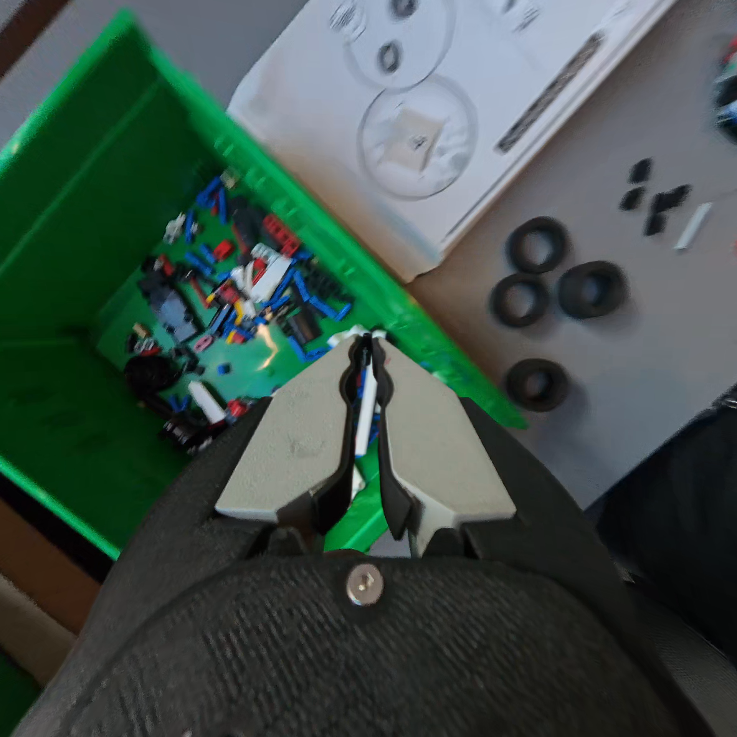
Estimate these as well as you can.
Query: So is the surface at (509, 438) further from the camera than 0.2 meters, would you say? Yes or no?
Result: No.
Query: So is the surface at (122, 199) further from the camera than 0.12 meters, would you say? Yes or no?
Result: Yes.
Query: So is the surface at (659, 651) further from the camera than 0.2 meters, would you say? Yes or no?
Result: Yes.
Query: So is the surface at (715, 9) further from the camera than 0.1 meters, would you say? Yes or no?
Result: Yes.
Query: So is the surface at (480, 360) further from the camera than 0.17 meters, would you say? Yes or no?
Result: Yes.
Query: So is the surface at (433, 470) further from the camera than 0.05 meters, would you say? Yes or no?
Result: Yes.
